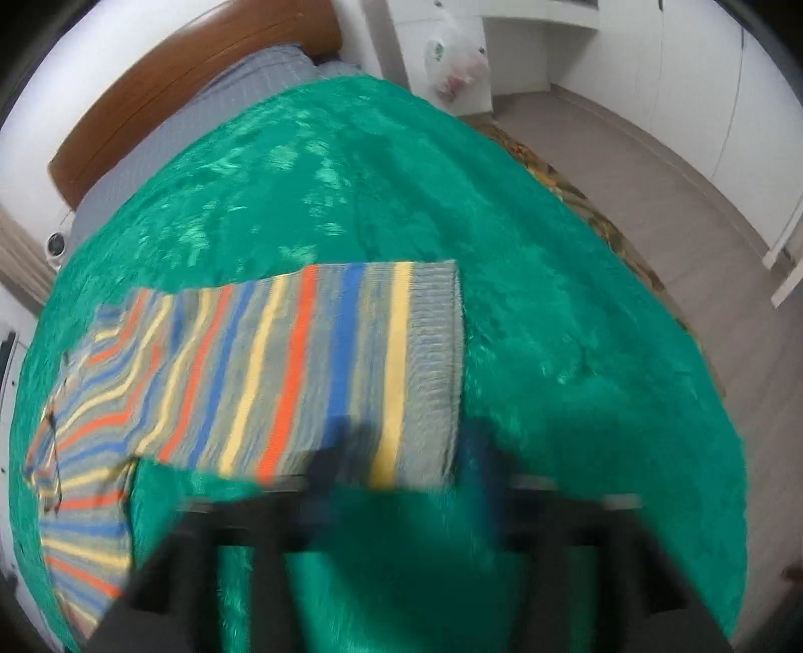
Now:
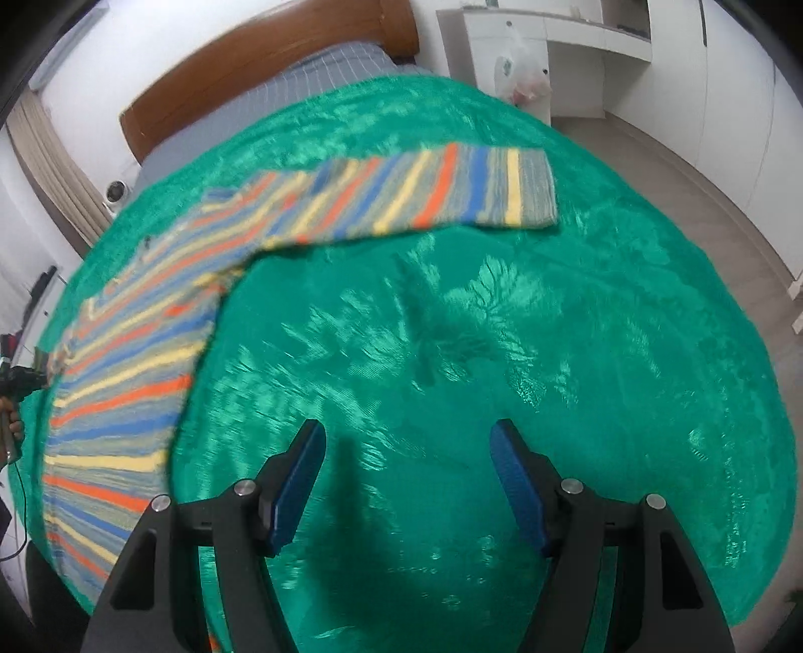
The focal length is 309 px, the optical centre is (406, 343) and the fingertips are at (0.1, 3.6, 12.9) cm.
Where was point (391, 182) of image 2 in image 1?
[237, 354]
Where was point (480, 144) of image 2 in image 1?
[353, 256]
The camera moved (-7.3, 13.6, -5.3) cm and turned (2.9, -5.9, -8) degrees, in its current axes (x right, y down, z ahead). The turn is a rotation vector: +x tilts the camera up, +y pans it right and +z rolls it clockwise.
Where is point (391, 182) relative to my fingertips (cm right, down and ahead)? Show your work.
In image 1: (237, 354)
Lens distortion: too large to triangulate
Depth ≈ 23.2 cm
Right of the camera ≈ -1.2 cm
Down from the camera ≈ -13.4 cm
From the fingertips = (right, down, depth) − fingertips = (-1.2, -13.4, 23.2) − (0.1, 3.6, 12.9) = (-1.3, -17.0, 10.3) cm
If I closed now, would that point be between the fingertips? no
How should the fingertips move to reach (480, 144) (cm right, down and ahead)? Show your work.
In image 1: (353, 256)
Lens distortion: too large to triangulate
Depth ≈ 23.6 cm
Right of the camera ≈ 6.8 cm
Down from the camera ≈ -18.4 cm
From the fingertips = (right, down, depth) − fingertips = (6.8, -18.4, 23.6) − (0.1, 3.6, 12.9) = (6.7, -22.0, 10.7) cm
If I closed now, would that point be between the fingertips? no
